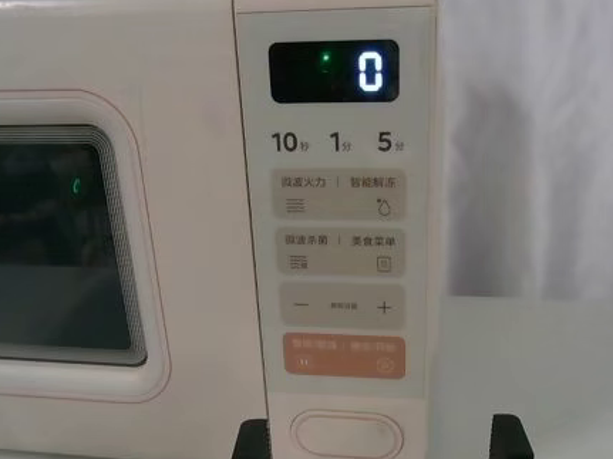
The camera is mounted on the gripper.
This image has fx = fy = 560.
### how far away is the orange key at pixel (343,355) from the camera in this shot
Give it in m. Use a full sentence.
Judging by eye, the orange key at pixel (343,355) is 0.267 m from the camera.

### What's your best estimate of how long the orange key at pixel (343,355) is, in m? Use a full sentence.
The physical length of the orange key at pixel (343,355) comes to roughly 0.058 m.

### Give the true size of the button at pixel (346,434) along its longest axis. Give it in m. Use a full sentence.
Along its longest axis, the button at pixel (346,434) measures 0.056 m.

